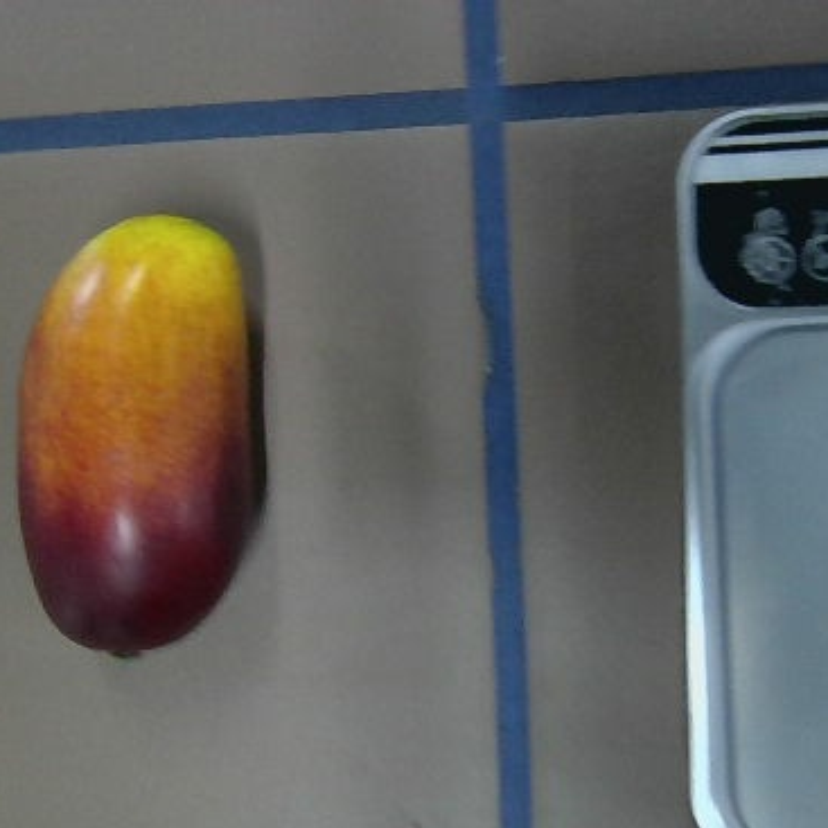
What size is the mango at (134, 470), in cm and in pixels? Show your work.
True size ≈ 12.7 cm
Opposite edges: (128, 220), (140, 651)
Size in pixels = √((140 - 128)² + (651 - 220)²) = 431 px
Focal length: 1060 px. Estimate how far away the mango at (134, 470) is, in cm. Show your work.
Depth = focal length · true size / size in pixels = 1060 · 12.7 / 431 = 31.2 cm
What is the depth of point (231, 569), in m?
0.324
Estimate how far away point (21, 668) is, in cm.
35.9
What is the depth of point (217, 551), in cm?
31.3
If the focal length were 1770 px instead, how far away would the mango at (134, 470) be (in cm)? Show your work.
Depth = focal length · true size / size in pixels = 1770 · 12.7 / 431 = 52.2 cm
